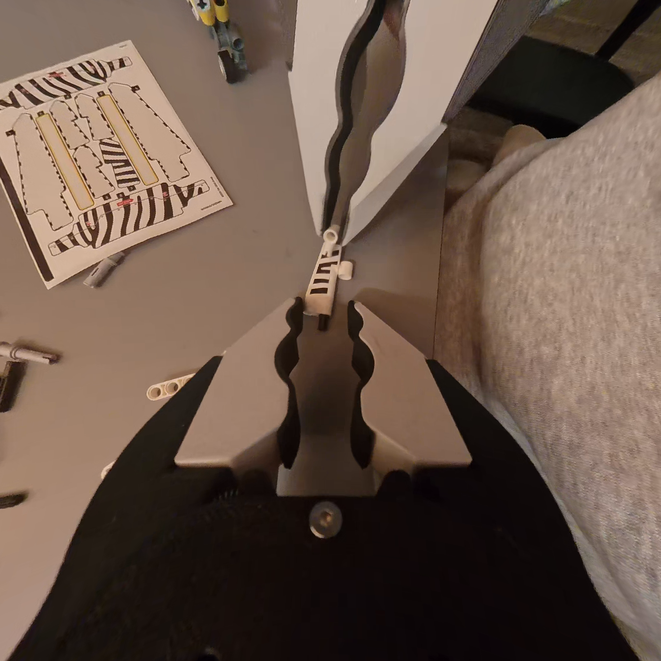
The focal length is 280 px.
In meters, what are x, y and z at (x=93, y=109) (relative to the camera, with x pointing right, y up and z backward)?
(-0.146, 0.136, -0.171)

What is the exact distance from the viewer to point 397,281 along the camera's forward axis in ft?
0.53

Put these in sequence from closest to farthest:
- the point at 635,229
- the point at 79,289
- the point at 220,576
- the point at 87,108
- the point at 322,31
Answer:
the point at 220,576 < the point at 322,31 < the point at 635,229 < the point at 79,289 < the point at 87,108

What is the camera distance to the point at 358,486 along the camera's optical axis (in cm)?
13.7

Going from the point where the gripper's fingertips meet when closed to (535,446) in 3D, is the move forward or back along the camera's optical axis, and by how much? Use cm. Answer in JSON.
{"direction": "back", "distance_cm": 3.8}

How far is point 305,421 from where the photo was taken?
0.14m

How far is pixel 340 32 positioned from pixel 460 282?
12.8 cm

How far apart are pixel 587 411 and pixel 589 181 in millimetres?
114

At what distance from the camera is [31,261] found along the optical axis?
0.487 ft

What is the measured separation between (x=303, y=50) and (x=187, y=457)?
137mm

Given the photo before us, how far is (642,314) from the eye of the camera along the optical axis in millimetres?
109

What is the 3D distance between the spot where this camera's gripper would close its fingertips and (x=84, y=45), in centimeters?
23.8

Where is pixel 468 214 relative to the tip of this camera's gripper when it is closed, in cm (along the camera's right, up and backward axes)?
(9.6, 6.6, -3.9)

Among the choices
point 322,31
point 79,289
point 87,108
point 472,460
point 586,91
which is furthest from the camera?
point 586,91

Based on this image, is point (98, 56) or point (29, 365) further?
point (98, 56)

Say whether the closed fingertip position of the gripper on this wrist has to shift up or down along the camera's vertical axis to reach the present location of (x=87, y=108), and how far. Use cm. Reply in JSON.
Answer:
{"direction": "up", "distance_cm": 12.2}

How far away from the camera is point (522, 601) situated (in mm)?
41

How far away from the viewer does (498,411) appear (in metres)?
0.14

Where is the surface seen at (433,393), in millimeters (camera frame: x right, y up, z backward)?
(30, -19, -81)

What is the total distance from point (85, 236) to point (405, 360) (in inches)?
6.99

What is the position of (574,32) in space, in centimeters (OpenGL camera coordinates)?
(109.0, 133.5, -124.1)

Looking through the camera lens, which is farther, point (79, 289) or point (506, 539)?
point (79, 289)

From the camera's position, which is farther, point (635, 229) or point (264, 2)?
point (264, 2)

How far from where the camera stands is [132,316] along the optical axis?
0.480 ft

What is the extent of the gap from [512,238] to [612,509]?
0.12 metres

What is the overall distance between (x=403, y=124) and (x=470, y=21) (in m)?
0.03

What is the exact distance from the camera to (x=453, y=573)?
44 mm
